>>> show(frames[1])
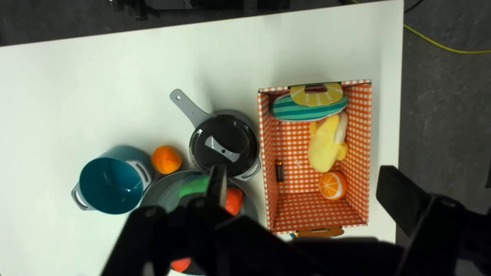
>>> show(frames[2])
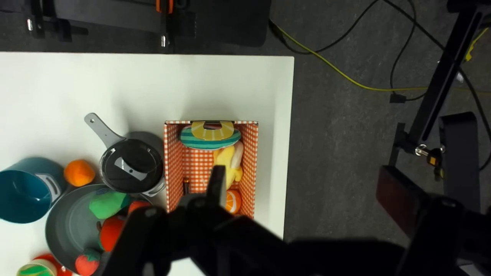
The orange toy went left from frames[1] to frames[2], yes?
Yes.
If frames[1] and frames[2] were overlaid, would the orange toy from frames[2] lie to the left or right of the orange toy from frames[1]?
Left.
